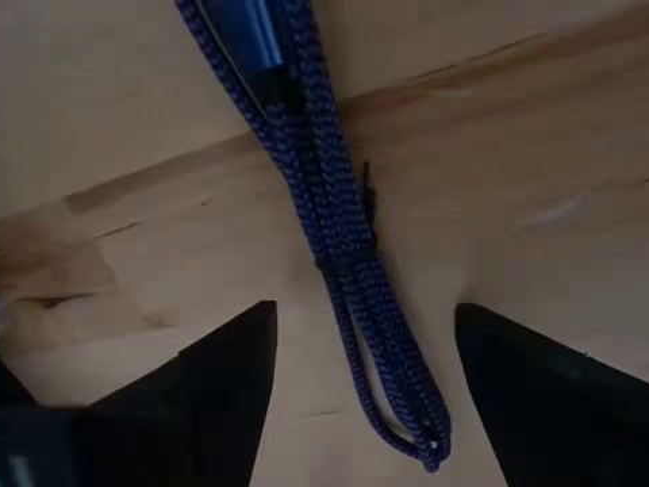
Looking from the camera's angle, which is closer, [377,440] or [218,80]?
[218,80]

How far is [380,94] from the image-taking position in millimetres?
86

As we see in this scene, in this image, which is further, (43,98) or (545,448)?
(43,98)

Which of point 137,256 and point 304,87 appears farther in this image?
point 137,256

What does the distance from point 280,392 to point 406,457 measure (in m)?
0.046

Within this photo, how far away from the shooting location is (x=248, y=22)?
0.266 feet

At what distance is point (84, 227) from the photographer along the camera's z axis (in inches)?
4.73

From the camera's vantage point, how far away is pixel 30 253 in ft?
0.424

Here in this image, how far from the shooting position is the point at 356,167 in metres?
0.095

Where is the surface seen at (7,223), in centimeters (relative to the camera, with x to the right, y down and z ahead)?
(-9.0, -0.6, 12.5)

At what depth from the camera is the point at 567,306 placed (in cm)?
10.1

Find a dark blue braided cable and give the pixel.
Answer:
(331, 232)

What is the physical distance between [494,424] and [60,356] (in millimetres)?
141

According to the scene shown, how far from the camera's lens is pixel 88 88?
0.326 feet

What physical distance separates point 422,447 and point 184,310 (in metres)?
0.080

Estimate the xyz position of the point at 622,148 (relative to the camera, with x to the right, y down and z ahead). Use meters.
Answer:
(0.057, -0.018, 0.082)

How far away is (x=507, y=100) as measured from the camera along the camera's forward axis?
0.269ft

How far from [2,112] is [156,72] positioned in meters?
0.045
